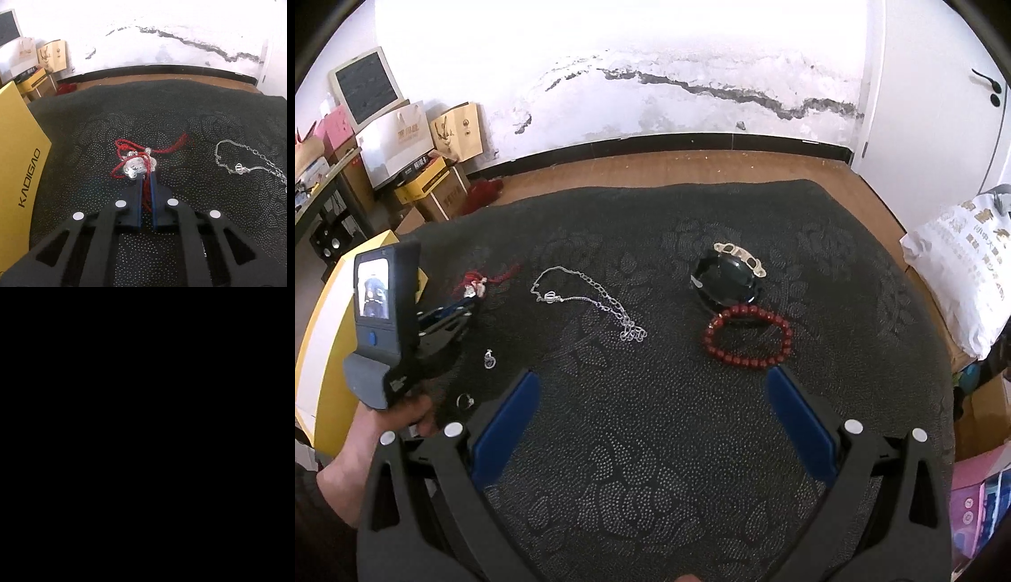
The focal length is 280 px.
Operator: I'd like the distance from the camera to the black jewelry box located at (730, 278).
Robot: 23.5 cm
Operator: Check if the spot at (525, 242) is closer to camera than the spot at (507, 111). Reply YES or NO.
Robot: YES
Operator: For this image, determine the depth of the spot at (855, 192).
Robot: 111.2 cm
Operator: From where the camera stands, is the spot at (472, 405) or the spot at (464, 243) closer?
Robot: The spot at (472, 405)
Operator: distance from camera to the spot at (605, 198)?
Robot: 37.8 cm
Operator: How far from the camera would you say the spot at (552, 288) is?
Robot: 28.4 cm
